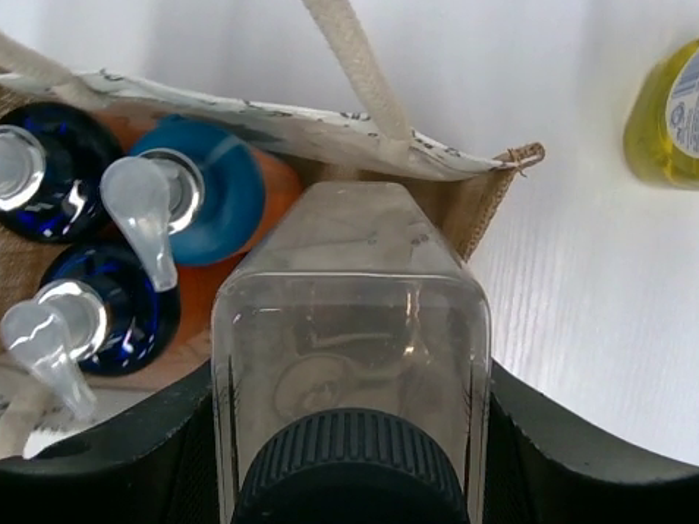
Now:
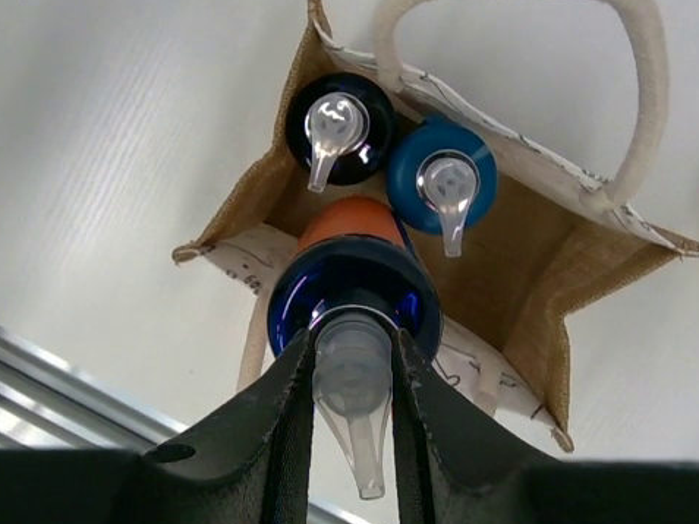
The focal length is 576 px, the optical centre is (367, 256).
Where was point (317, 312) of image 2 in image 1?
moved
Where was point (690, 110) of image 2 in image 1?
[537, 21]
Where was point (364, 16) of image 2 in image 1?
[135, 47]
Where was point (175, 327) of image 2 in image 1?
hidden
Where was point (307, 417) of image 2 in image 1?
on the gripper
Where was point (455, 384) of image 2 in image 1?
hidden
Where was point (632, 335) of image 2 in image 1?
[571, 299]
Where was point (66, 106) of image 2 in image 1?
out of view
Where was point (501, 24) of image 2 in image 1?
[289, 1]
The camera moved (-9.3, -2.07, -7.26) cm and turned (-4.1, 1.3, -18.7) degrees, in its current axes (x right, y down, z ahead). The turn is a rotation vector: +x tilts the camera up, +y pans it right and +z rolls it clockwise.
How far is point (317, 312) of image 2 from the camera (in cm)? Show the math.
In image 1: it moved, so can't triangulate
Estimated depth ≈ 17.2 cm
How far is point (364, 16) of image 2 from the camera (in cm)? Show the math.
In image 1: (135, 47)
Lens distortion: small
With the camera's turn undone = (135, 47) rotated by (4.1, -1.3, 18.7) degrees = (202, -71)
Shift in x = 202 - 364 = -162 px
Pixels from centre = 202 - 367 = -165 px
Depth = (focal length * move right - pixels from centre * move ahead) / shift = (576 * (-9.3) - (-165) * (-7.26)) / (-162) = (-5356.8 - 1197.9) / (-162) = -6554.7 / (-162) = 40.5 cm
